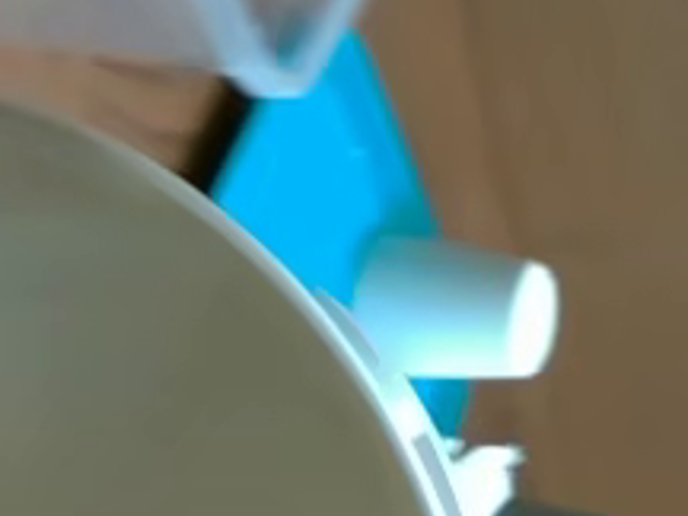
From where the camera is, is pixel (x=262, y=58) the more distant one compared to pixel (x=578, y=320)? Answer yes or no.
no

From where the camera is, is pixel (x=428, y=396) the more distant one compared to pixel (x=135, y=501)? Answer yes or no.
yes

From where the camera is, is pixel (x=447, y=116) the more distant one compared to pixel (x=27, y=211)? Answer yes or no.
yes

From where this photo was taken, how far away is pixel (x=482, y=269)? No need to be exact.
0.49 m

What distance separates pixel (x=447, y=116) from pixel (x=27, y=211)? No need to be exact.
0.50 m

Pixel (x=428, y=396) is how far from pixel (x=578, y=320)? No need to be exact.
0.28 m

